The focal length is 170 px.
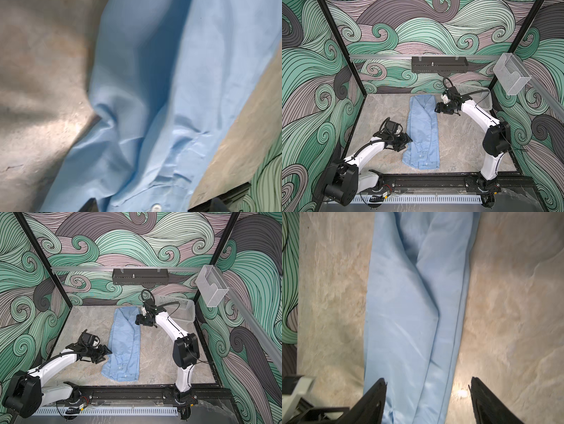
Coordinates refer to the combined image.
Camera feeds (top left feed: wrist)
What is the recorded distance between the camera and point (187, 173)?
8.07 inches

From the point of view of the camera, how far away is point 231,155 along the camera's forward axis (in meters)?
0.365

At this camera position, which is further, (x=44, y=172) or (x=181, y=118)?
(x=181, y=118)

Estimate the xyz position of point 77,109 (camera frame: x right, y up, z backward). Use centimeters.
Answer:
(-4.5, -0.2, -12.7)

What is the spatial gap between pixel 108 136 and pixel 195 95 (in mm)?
82

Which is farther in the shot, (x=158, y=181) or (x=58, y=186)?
(x=158, y=181)

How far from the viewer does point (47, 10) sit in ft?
0.315

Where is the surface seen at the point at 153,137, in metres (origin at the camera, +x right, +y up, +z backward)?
(0.011, -0.023, -0.134)

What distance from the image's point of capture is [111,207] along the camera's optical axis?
0.153 m

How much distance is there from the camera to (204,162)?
0.228 meters

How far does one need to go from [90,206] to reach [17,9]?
0.098 metres

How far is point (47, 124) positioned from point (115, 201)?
8.4cm

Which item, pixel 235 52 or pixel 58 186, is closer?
pixel 58 186

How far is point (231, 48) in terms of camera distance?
0.493ft

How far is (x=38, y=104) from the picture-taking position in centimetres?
11.2

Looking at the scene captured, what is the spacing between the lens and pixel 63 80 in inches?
4.50

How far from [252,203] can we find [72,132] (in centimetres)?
83.3
